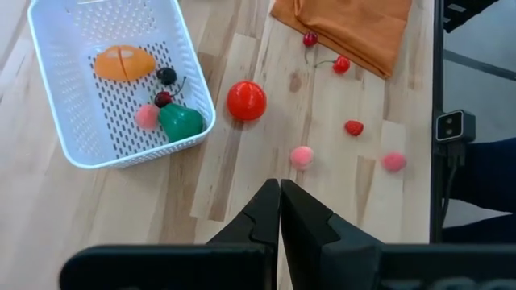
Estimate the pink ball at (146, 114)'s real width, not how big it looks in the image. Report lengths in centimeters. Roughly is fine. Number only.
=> 3
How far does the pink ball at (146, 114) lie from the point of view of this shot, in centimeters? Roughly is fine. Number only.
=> 32
